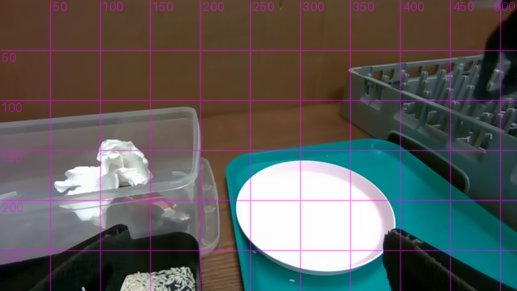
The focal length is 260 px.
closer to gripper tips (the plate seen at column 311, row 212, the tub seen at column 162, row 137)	The plate.
